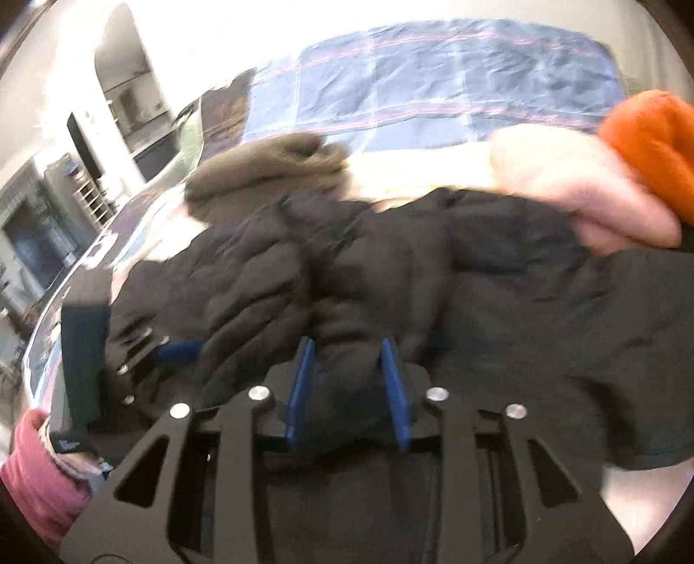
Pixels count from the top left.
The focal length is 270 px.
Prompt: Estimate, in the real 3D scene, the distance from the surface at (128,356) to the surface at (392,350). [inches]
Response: 9 inches.

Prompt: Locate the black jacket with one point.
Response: (389,269)

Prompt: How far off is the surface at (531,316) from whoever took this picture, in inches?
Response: 6 inches.

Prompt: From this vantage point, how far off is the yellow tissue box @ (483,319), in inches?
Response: Not found.

